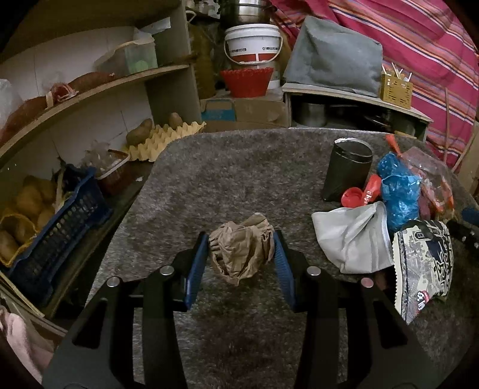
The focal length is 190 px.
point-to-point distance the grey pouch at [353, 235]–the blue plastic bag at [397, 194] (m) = 0.06
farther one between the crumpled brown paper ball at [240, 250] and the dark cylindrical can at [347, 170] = dark cylindrical can
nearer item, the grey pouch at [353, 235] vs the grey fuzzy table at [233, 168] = grey pouch
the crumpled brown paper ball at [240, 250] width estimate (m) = 0.05
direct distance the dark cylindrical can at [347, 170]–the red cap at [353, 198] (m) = 0.04
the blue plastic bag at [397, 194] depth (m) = 0.12
